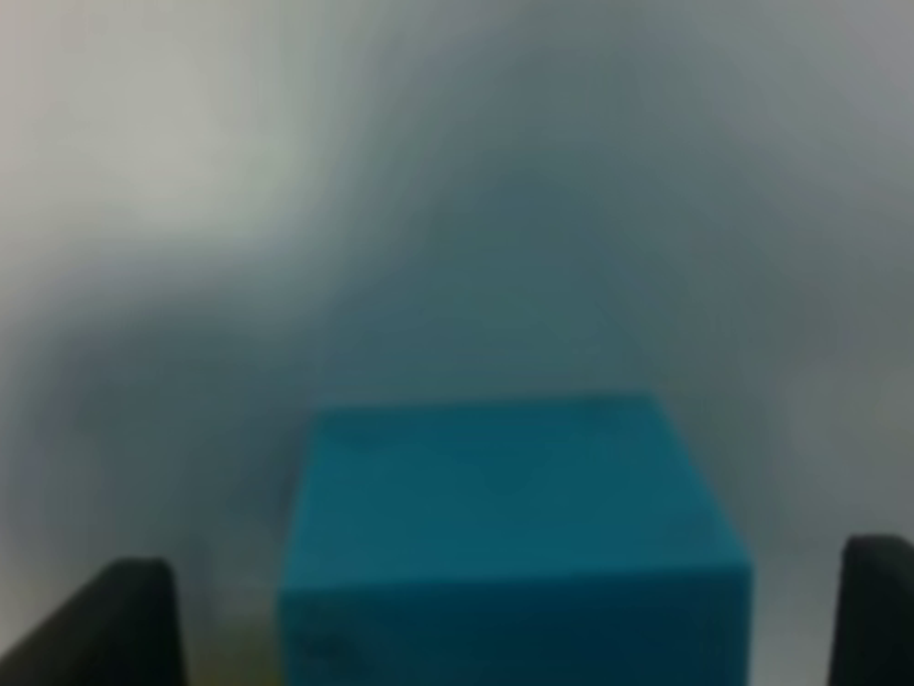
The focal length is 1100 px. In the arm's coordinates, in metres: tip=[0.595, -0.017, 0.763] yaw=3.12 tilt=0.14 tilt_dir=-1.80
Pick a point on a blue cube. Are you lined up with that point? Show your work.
Blue cube: pixel (516, 580)
Spot straight below the gripper: (492, 609)
Offset right in the picture ≈ 0.001 m
Offset up in the picture ≈ 0.014 m
Picture right, in the arm's axes = (cos(yaw), sin(yaw)) = (cos(3.12), sin(3.12)) = (-1.000, 0.022)
Picture up, in the arm's axes = (-sin(yaw), cos(yaw)) = (-0.022, -1.000)
Move = offset right · picture right + offset up · picture up = 0.001 · (-1.000, 0.022) + 0.014 · (-0.022, -1.000) = (-0.001, -0.014) m
Goal = tip + move = (0.595, -0.017) + (-0.001, -0.014) = (0.594, -0.031) m
Distance to move = √((-0.001)² + (-0.014)²) = 0.014 m
Lined up (within 0.02 m)? 0.014 < 0.02, so yes
